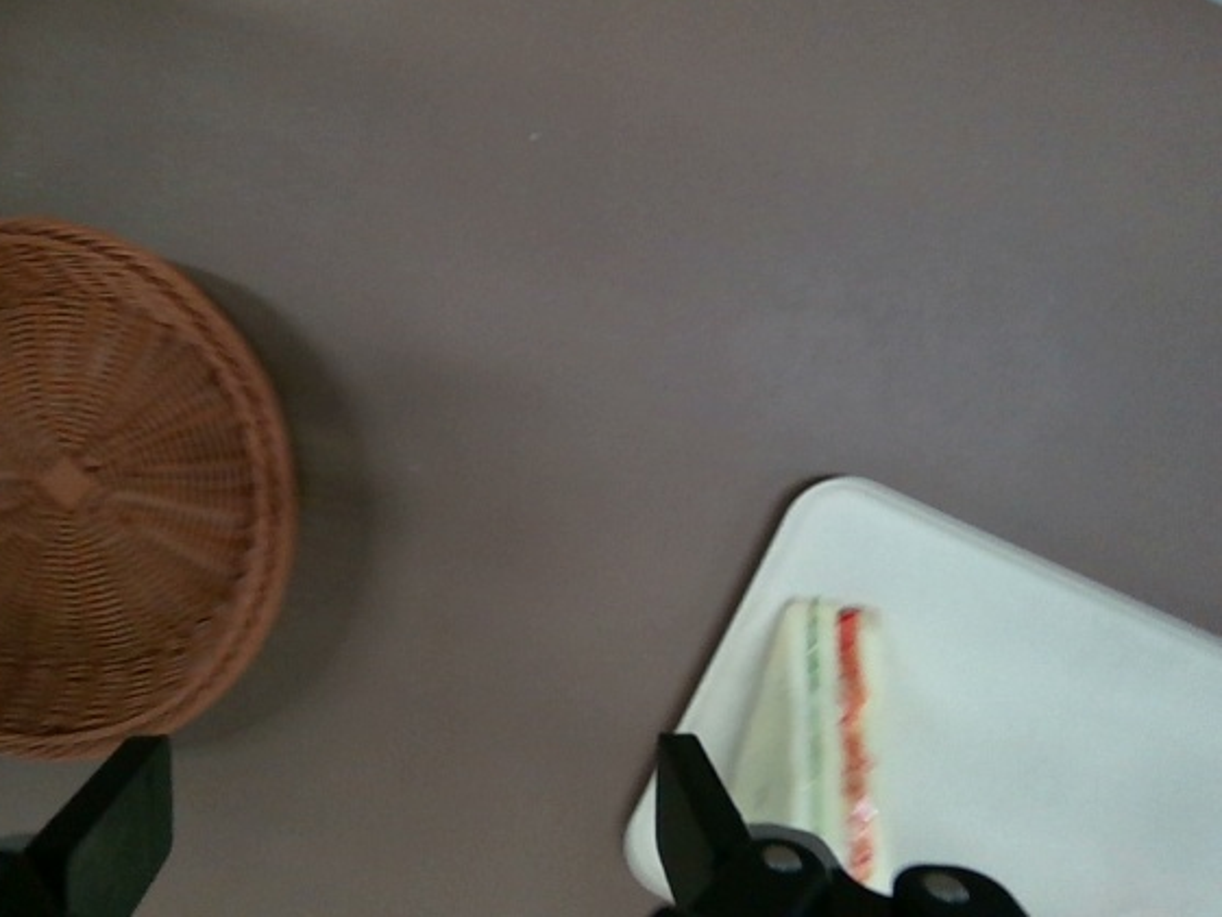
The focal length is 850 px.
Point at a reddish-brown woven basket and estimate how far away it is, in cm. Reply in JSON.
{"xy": [62, 465], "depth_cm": 48.3}
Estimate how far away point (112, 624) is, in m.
0.490
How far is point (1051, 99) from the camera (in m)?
0.442
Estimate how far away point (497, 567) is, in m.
0.486
